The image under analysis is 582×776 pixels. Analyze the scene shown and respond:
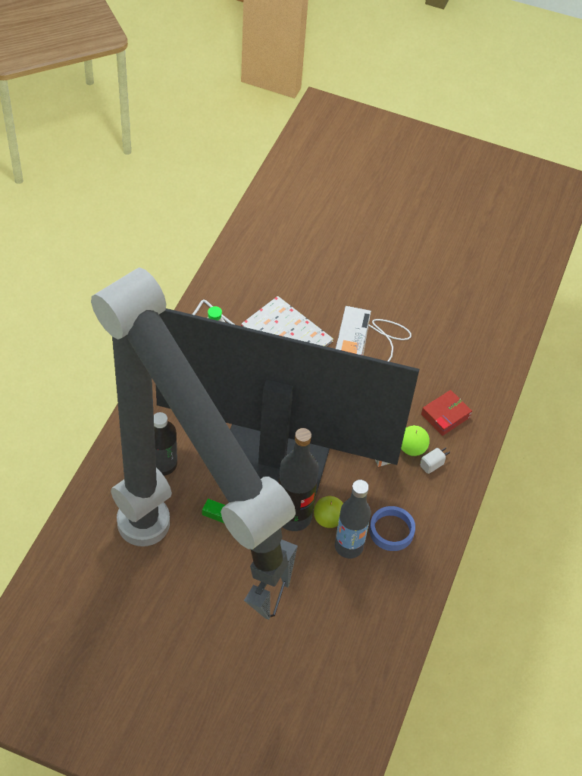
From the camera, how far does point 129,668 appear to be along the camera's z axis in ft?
7.754

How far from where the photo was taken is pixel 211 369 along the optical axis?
2461 millimetres

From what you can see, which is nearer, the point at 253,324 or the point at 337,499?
the point at 337,499

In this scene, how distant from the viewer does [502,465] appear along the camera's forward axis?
11.621ft

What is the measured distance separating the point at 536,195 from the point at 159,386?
156.2cm

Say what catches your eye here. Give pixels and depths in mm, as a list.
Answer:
- bottle [165,444]: 2529 mm

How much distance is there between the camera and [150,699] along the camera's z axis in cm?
233.0

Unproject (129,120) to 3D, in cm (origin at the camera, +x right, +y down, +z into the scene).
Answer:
(-55.9, -92.8, 430.0)

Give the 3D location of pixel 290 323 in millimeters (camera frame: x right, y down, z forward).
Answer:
(-1, -149, 2873)

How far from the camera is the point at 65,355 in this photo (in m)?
3.684

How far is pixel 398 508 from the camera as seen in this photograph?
257.9 cm

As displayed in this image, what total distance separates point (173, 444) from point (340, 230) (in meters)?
0.811

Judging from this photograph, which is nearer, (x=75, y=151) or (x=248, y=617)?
(x=248, y=617)

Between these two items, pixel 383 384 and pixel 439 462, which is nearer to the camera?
pixel 383 384

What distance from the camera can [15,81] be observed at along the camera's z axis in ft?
14.391

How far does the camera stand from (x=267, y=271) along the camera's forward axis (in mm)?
2977

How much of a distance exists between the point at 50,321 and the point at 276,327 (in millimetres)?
1134

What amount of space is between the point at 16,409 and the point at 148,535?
120.0cm
